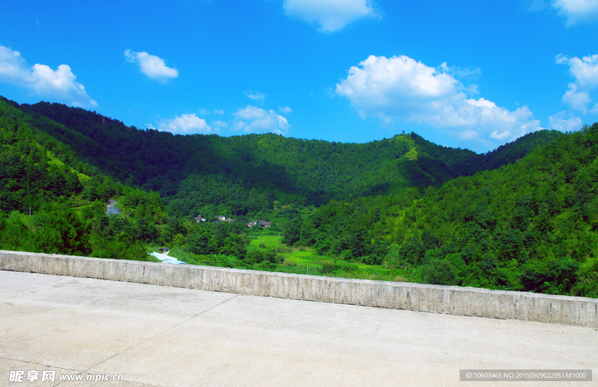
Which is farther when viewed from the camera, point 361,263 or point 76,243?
point 361,263

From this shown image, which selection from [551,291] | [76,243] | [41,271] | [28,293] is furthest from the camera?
[551,291]

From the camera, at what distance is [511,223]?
54.9 m

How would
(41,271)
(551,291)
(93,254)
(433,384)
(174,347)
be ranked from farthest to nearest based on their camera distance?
(551,291) → (93,254) → (41,271) → (174,347) → (433,384)

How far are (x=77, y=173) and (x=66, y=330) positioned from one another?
79.7m

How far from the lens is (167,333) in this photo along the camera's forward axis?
4.52m

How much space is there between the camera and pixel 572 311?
4895mm

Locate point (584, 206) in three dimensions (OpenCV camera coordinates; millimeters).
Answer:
(34377, 1545, 45719)

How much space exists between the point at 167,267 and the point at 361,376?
4542 mm

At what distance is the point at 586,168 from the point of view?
53.7 m

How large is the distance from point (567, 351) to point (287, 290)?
12.2ft

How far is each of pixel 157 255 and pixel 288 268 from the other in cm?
3804

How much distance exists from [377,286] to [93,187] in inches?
2831

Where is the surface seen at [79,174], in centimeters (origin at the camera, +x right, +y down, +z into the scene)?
(-4265, -374, 7375)

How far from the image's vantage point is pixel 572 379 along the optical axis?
3.45 meters

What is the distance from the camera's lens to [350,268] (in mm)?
61688

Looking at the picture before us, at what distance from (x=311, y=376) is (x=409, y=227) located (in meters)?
77.9

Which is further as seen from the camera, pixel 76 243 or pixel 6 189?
pixel 6 189

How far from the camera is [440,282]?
138ft

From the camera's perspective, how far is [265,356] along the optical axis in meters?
3.88

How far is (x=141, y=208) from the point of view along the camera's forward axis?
223 ft

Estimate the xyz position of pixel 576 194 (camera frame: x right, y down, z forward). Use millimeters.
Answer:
(36102, 76, 49531)

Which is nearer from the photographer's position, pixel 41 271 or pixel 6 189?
pixel 41 271
